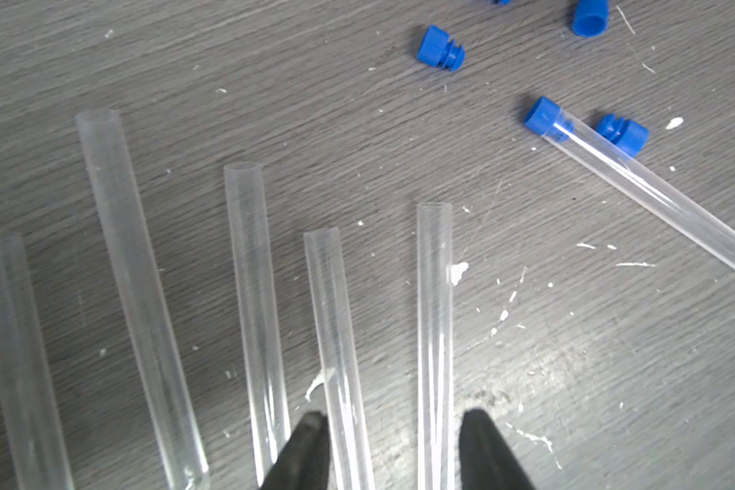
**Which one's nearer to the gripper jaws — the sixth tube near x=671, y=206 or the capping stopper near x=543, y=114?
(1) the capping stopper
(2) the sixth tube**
1

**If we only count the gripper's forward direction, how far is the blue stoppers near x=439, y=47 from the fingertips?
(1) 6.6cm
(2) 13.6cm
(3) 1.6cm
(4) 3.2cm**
2

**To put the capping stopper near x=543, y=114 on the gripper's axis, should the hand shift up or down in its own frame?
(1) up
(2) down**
1

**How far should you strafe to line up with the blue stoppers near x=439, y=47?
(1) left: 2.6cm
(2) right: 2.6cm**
2

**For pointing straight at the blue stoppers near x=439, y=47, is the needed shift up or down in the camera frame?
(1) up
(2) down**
1

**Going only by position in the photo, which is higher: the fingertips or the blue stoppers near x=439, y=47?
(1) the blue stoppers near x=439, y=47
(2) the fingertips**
1

